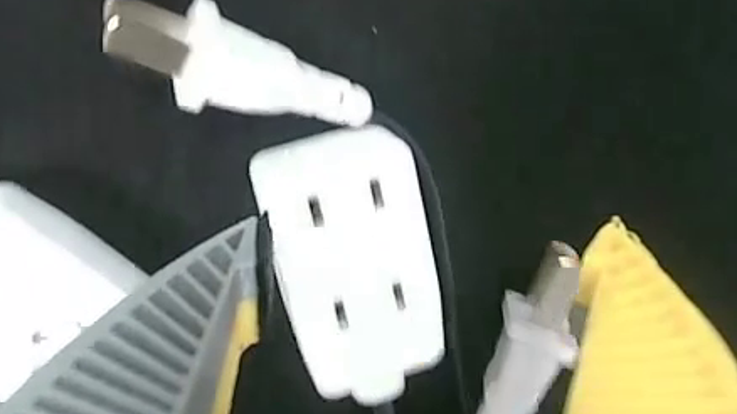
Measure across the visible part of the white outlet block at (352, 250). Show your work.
Real size ≈ 5.7 cm
Edges: (323, 132), (390, 400)
Size in pixels = √((390 − 323)² + (400 − 132)²) = 276 px
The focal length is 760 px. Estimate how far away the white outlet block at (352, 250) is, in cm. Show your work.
Depth = focal length × real size / size in pixels = 760 × 5.7 / 276 = 15.7 cm
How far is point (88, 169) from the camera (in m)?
0.15
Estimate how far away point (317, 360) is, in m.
0.15
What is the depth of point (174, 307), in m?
0.10
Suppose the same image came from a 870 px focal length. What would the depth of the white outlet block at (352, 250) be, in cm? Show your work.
Depth = focal length × real size / size in pixels = 870 × 5.7 / 276 = 18.0 cm
